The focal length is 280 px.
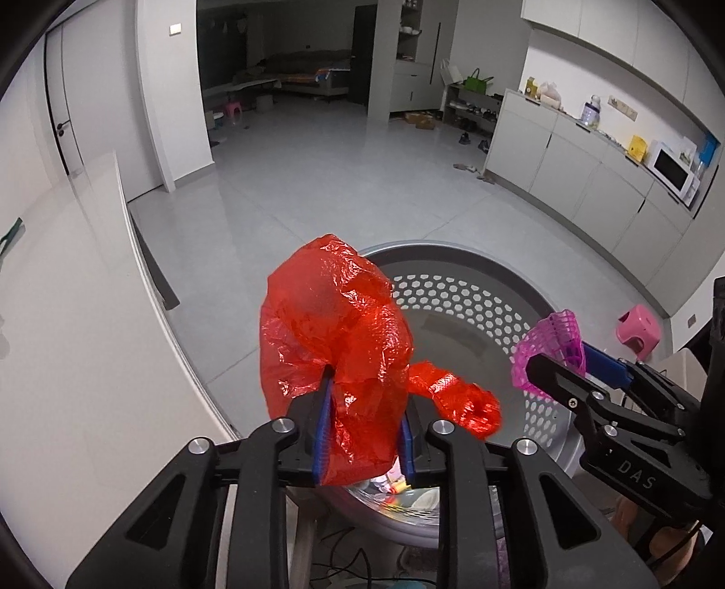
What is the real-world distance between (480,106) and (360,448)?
406.4cm

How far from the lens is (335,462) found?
90mm

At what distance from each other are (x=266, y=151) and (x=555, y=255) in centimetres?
243.1

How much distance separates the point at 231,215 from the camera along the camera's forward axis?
57.82 inches

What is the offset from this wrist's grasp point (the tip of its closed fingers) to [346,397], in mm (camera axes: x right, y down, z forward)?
(-5, -4, -43)

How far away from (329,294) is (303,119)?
11.517 feet

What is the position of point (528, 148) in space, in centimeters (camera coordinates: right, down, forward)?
(125.1, -116.3, 157.9)

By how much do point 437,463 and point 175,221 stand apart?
1.923m

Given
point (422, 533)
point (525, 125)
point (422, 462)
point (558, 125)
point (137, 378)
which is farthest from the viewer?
point (525, 125)

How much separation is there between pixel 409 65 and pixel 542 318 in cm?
354.3

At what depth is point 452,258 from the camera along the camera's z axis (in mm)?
269

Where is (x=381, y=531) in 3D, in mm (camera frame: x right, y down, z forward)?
(10, 125, 115)

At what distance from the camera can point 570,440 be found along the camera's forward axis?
0.158m

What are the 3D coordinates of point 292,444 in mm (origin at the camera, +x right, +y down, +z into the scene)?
(-21, 42, 73)

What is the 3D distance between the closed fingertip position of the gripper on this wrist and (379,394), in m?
0.049

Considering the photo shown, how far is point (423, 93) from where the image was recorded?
9.257 feet

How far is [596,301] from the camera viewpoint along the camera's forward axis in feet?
4.140

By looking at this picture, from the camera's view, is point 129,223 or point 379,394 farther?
point 129,223

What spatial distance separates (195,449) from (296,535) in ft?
0.276

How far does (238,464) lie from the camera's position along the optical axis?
0.210ft

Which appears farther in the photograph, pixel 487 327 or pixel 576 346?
pixel 487 327

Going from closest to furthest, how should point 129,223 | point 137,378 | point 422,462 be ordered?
point 422,462
point 137,378
point 129,223

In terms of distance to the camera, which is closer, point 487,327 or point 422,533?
point 422,533

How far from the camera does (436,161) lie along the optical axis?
2126 millimetres

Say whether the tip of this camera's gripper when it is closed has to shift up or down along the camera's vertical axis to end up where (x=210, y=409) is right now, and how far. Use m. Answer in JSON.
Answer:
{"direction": "down", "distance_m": 0.025}

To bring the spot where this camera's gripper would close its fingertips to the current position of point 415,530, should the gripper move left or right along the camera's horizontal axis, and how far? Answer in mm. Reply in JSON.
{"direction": "right", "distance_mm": 30}

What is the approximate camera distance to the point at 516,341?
0.275m
